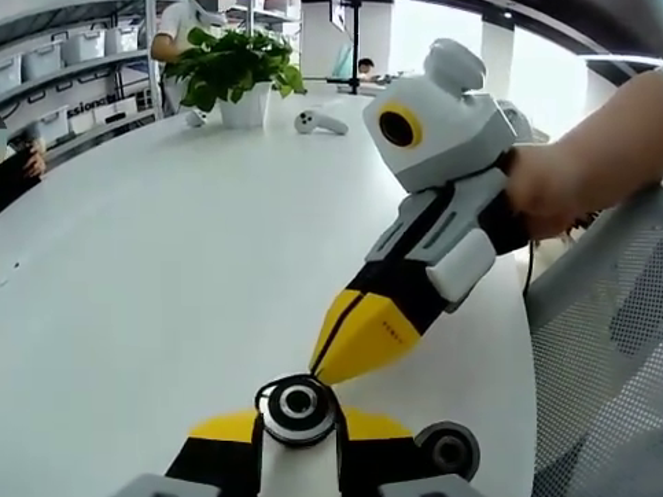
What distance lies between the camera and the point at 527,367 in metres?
0.18

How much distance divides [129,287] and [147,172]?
0.34 m

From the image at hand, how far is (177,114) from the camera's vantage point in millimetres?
1047

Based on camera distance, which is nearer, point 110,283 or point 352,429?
point 352,429

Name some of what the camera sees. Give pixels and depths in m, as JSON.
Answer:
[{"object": "potted plant", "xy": [234, 69], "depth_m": 0.570}, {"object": "wheel", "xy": [295, 411], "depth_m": 0.127}]

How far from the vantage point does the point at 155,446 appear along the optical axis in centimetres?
11.3

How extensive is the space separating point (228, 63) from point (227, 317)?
0.63 metres

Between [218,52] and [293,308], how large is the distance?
0.64 m

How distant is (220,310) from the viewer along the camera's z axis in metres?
0.20

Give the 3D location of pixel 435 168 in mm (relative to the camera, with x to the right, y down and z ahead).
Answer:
(58, -45, 150)

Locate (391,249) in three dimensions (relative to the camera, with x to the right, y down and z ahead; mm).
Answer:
(33, 0, 155)

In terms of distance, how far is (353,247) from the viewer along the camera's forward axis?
28.1cm

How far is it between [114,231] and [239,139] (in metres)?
0.40

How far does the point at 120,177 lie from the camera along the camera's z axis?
44.0cm

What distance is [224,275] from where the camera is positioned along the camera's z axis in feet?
0.77

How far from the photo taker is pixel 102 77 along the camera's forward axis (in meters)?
1.58

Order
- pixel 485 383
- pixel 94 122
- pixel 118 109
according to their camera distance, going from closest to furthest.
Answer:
pixel 485 383 → pixel 94 122 → pixel 118 109

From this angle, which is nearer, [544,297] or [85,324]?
[85,324]
